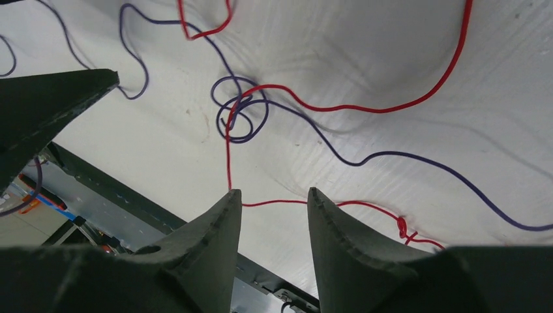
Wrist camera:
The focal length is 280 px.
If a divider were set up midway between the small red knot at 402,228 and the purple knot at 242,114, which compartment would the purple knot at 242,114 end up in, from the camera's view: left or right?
Left

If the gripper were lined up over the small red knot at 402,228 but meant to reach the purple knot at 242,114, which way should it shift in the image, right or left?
Left

